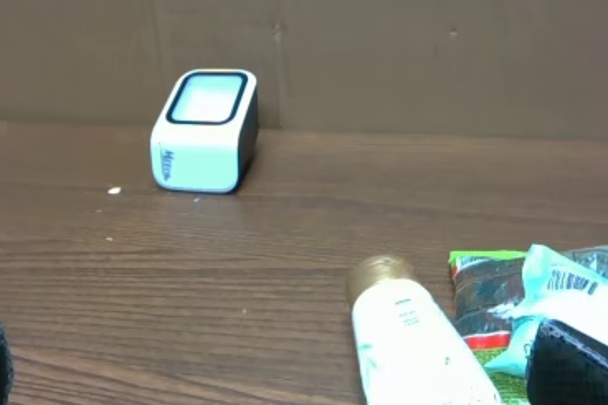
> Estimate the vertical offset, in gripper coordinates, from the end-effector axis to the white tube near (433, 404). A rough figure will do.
down 14 centimetres
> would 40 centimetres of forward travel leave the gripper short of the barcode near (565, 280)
no
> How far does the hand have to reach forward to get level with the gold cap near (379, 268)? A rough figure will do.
21 centimetres
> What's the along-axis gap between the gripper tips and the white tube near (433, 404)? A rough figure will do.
11 centimetres
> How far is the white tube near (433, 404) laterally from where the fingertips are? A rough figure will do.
right 8 centimetres
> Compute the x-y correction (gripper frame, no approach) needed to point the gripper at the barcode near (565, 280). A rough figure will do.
right 16 centimetres / down 11 centimetres
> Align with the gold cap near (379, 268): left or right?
right
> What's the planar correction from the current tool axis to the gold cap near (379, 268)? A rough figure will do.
right 7 centimetres / down 14 centimetres
